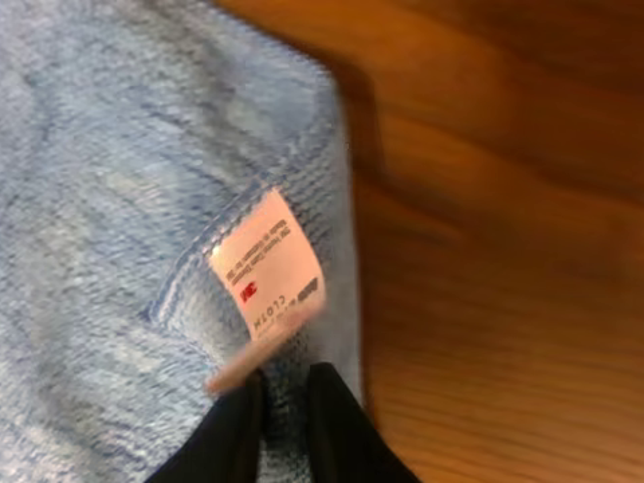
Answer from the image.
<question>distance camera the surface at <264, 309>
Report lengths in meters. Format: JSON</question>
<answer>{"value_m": 0.096}</answer>
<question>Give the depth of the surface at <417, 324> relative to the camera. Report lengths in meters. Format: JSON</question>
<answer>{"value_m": 0.117}</answer>
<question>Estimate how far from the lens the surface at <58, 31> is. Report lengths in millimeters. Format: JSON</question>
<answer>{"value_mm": 103}</answer>
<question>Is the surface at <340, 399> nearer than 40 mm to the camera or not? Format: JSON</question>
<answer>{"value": false}</answer>
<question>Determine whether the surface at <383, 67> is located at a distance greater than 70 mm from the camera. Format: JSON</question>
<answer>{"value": true}</answer>
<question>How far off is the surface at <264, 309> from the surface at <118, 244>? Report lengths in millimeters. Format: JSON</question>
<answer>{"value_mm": 43}</answer>
